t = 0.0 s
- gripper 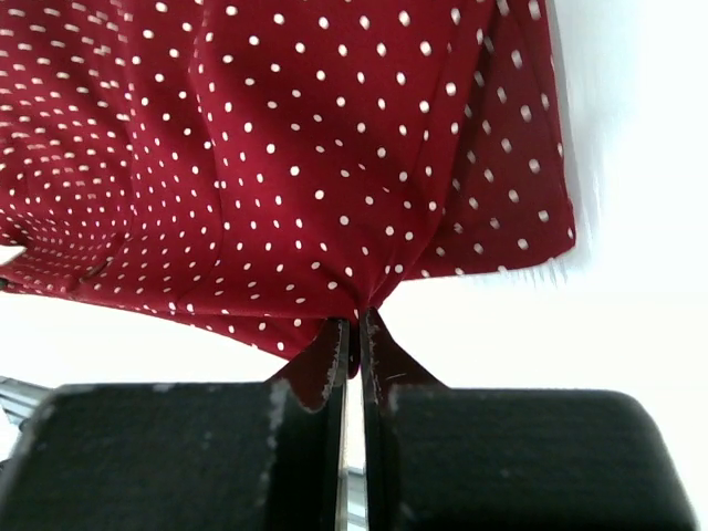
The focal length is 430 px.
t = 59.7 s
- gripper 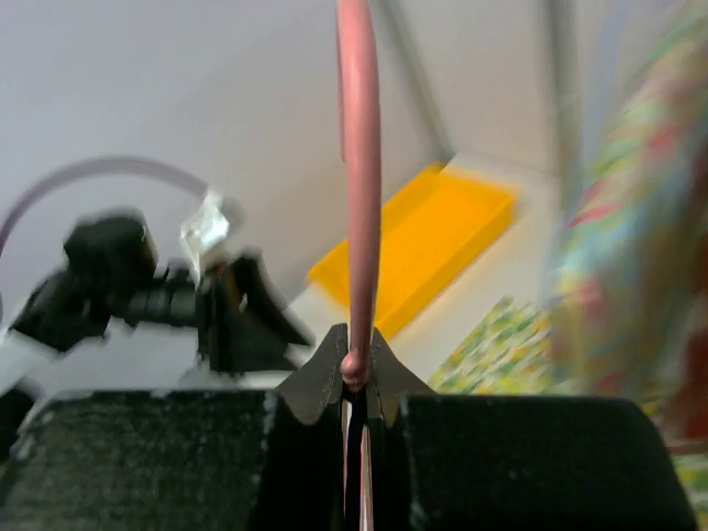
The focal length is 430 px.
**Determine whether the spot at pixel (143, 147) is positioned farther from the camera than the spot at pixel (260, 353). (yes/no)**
yes

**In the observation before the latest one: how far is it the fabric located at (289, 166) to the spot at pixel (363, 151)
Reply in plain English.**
Taking depth into account, the fabric located at (289, 166) and the spot at pixel (363, 151) are 0.034 m apart.

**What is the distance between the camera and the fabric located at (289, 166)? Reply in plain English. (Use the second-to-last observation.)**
The fabric located at (289, 166) appears at a camera distance of 0.187 m.

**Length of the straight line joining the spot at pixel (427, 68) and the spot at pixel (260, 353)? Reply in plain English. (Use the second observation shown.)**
The vector from the spot at pixel (427, 68) to the spot at pixel (260, 353) has a length of 0.747 m.

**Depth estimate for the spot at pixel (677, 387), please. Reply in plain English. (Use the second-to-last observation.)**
The spot at pixel (677, 387) lies at roughly 0.170 m from the camera.

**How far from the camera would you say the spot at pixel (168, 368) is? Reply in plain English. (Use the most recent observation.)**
The camera is separated from the spot at pixel (168, 368) by 0.913 m.

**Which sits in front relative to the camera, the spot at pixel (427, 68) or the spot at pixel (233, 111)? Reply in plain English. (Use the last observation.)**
Looking at the spot at pixel (427, 68) and the spot at pixel (233, 111), the camera sits closer to the spot at pixel (233, 111).

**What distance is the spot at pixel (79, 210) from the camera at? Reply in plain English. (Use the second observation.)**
The camera depth at the spot at pixel (79, 210) is 0.697 m.

